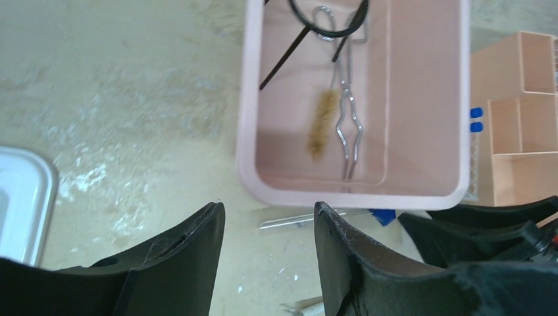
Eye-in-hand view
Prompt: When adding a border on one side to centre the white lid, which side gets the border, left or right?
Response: Left

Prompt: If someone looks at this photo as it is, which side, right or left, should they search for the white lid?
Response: Left

